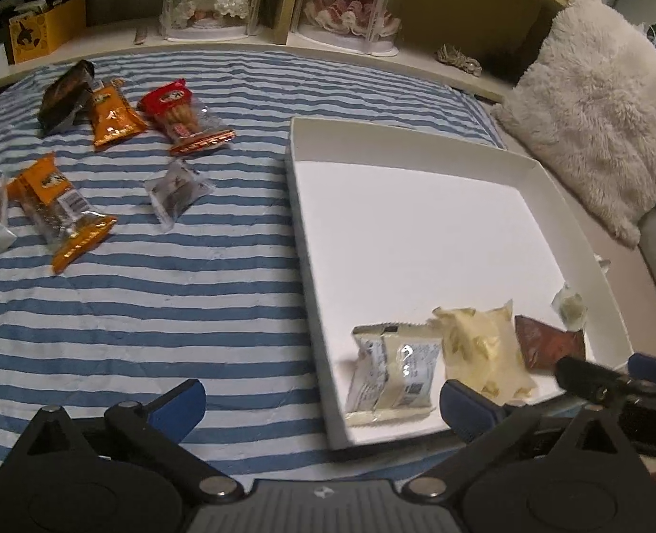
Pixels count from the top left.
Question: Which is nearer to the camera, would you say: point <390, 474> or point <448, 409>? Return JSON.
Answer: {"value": "point <448, 409>"}

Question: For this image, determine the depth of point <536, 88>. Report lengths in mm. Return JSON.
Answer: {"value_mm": 492}

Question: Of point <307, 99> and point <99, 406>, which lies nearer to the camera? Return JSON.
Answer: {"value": "point <99, 406>"}

